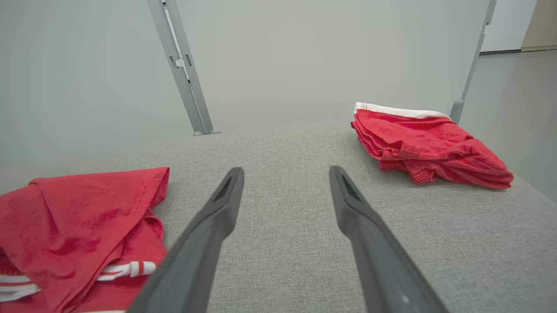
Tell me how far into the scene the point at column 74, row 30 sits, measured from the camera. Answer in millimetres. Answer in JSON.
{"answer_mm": 608}
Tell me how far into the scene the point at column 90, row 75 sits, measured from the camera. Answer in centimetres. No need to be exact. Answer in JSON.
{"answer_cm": 68}
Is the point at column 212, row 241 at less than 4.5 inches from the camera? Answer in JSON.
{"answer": true}
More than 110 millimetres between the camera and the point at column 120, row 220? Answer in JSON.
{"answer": true}
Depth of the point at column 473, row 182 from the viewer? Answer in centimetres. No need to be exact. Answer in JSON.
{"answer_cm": 25}
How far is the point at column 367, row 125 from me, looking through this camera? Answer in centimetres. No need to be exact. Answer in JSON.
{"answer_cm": 32}
